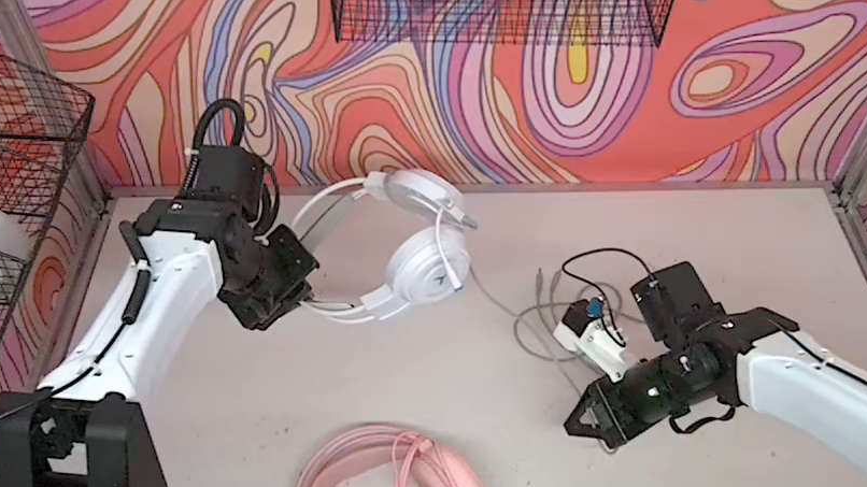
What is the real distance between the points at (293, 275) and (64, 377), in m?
0.328
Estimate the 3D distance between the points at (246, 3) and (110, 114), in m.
0.289
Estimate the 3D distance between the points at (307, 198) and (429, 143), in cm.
34.0
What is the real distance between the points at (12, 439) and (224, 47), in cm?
74.5
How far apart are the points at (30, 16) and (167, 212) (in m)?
0.565
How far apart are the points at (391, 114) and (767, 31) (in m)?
0.543
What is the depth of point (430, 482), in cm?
83.2
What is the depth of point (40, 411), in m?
0.495
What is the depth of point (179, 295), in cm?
58.8
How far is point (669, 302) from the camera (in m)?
0.743
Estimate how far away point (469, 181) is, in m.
1.283
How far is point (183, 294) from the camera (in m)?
0.596
